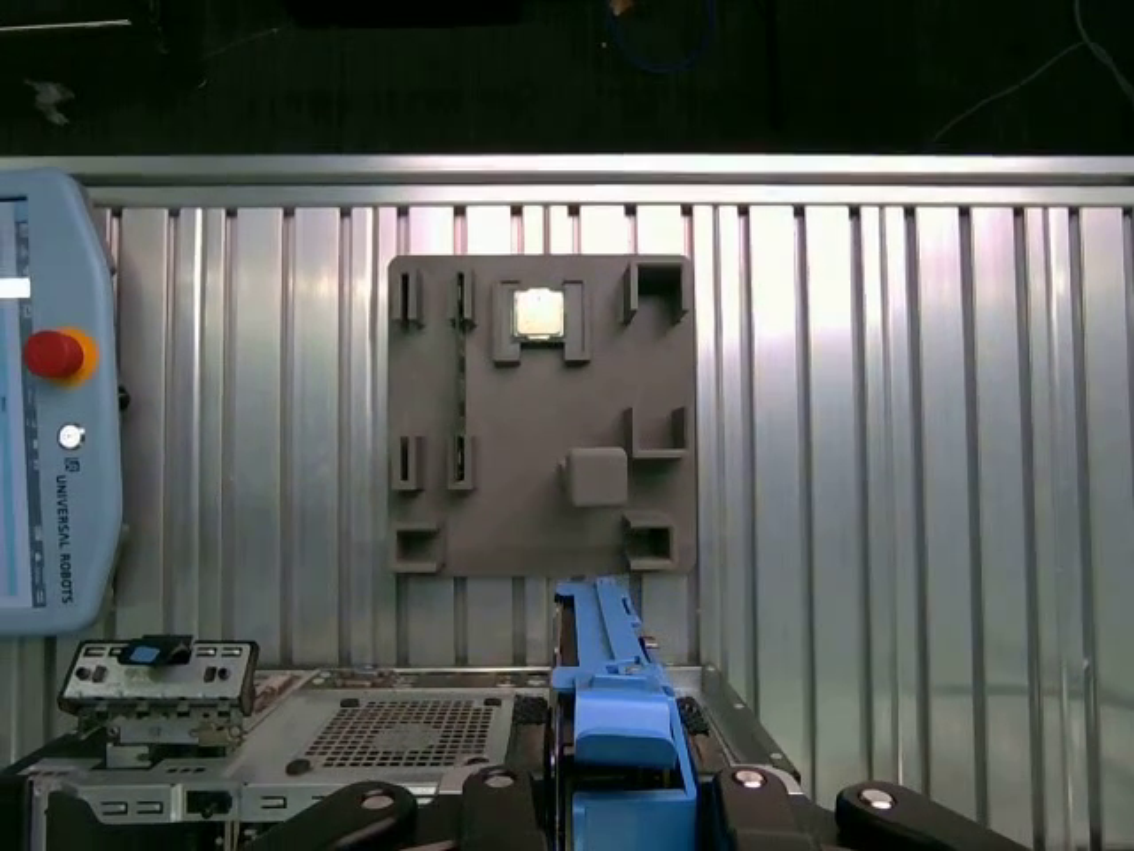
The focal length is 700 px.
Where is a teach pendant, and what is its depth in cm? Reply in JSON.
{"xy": [54, 392], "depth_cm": 43.3}
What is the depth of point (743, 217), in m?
0.495
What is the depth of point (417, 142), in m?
1.299
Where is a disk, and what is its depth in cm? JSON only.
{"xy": [612, 711], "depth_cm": 12.4}
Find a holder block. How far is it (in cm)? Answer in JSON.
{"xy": [541, 417], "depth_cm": 47.0}
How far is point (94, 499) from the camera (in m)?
0.430
